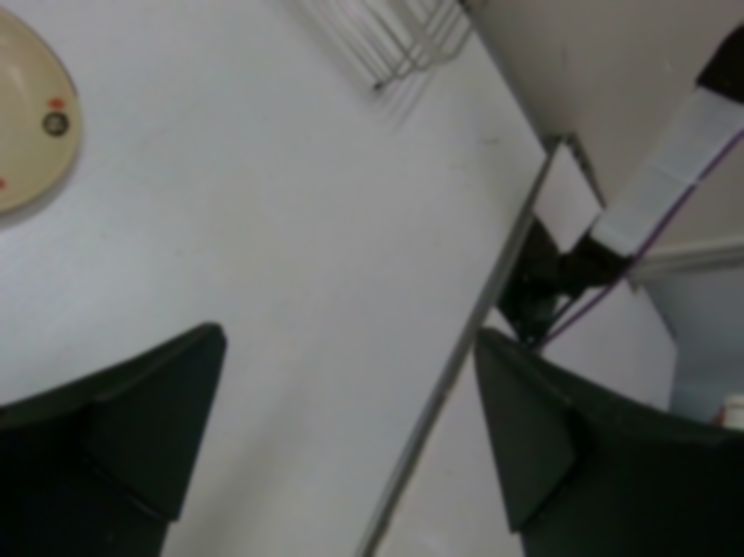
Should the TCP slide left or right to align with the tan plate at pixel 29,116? Left.
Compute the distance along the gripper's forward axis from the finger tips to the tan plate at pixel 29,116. Approx. 8.0 inches.
